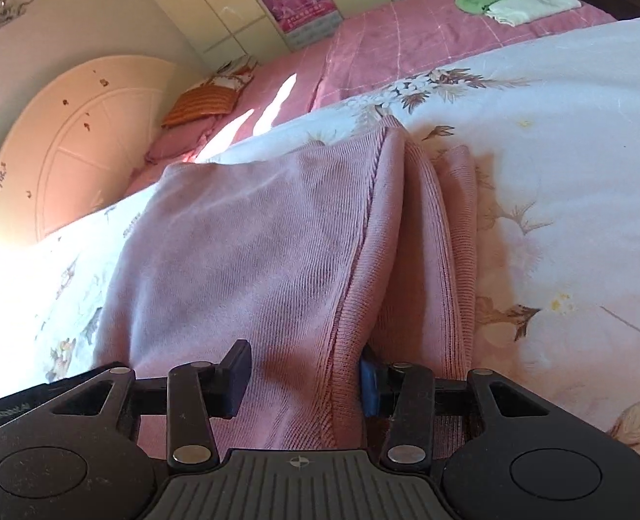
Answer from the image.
The spot at (175, 39) is more remote from the camera than the spot at (449, 220) by 1.782m.
Depth comparison of the spot at (113, 188) and the spot at (35, 312): the farther is the spot at (113, 188).
The spot at (514, 98) lies at roughly 0.210m from the camera.
Taking depth into account, the spot at (449, 220) and the spot at (113, 188) are 1.577m apart.
The camera is separated from the spot at (497, 122) by 0.205m.
By my estimate, the spot at (53, 82) is 1.126m from the camera.
Straight-line distance, the spot at (175, 39) to the spot at (514, 98): 2.447m.
From the spot at (35, 312) to the spot at (497, 122) it is 0.664m.
